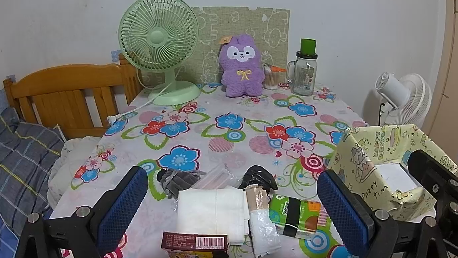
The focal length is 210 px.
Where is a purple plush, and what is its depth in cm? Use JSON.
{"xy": [241, 66], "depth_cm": 63.6}
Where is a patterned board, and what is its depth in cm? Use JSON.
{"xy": [246, 36], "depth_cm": 69.2}
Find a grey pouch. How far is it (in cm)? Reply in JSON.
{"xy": [179, 178], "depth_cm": 30.0}
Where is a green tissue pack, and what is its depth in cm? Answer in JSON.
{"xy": [295, 214], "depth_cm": 24.2}
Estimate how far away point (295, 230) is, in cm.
22.6
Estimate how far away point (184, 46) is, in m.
0.518
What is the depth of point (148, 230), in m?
0.238
